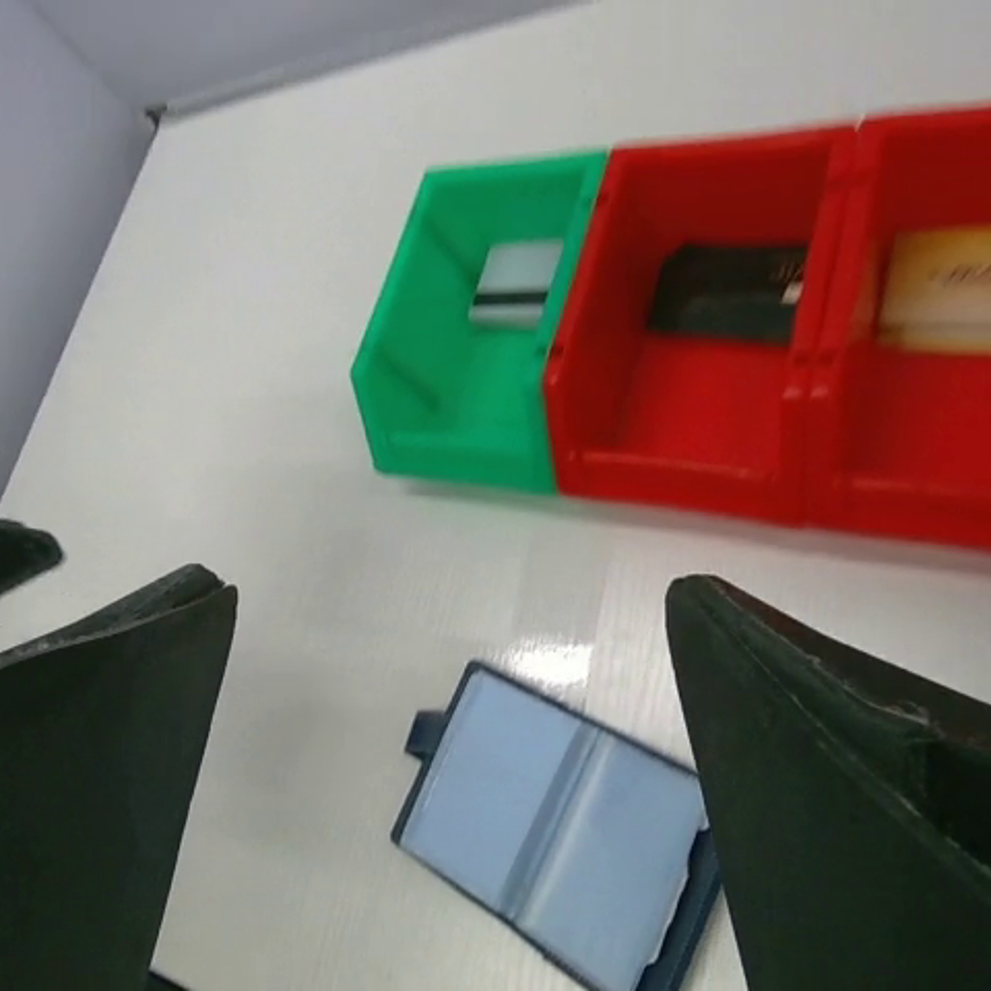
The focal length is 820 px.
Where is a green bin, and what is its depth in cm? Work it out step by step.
Position in the image: (449, 387)
Endpoints: (445, 479), (495, 163)
Apparent size = sqrt((495 - 445)^2 + (479 - 163)^2) = 320 px
Real size: about 18.1 cm
Distance = focal length * real size / apparent size = 820 * 18.1 / 320 = 46.4 cm
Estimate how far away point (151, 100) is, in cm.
88.3
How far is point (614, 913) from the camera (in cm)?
35.8
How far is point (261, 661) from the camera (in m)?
0.50
